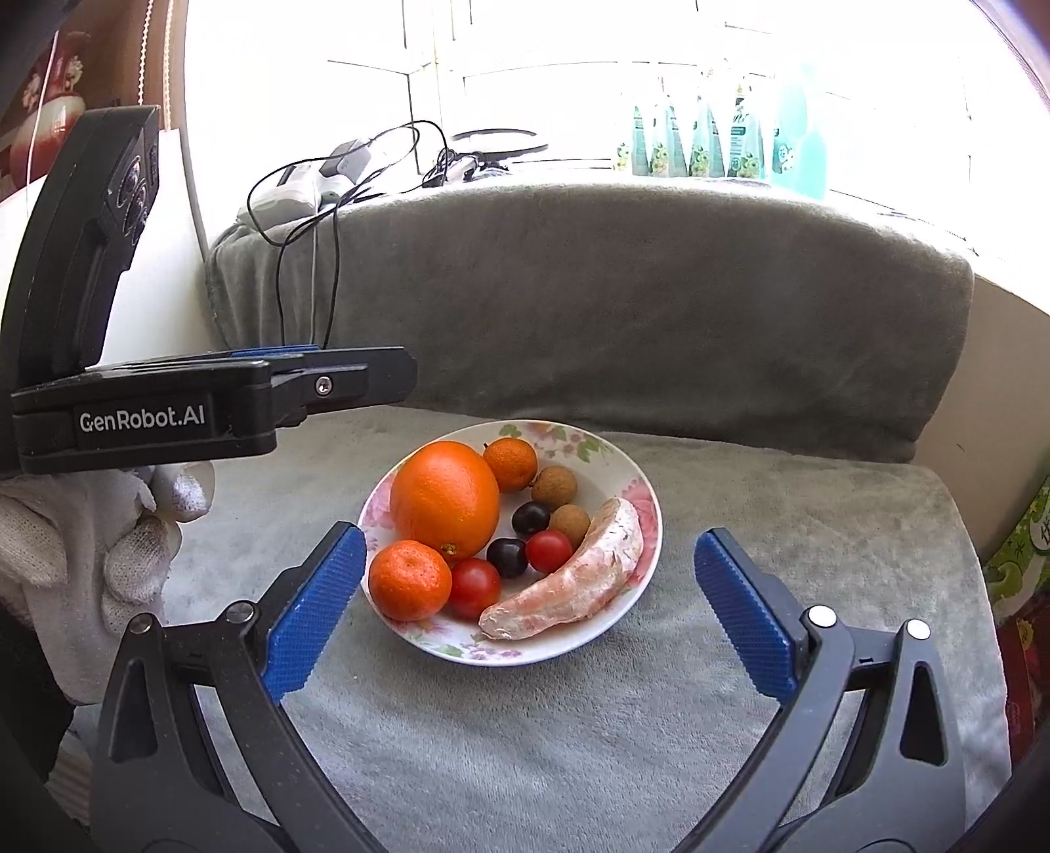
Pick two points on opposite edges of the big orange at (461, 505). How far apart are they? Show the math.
Physical size ≈ 6.3 cm
Edges: (397, 472), (497, 524)
Size in the image = √((497 − 397)² + (524 − 472)²) = 113 px
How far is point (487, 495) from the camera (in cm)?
21.7
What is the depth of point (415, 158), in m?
0.891
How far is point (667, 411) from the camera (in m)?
0.324
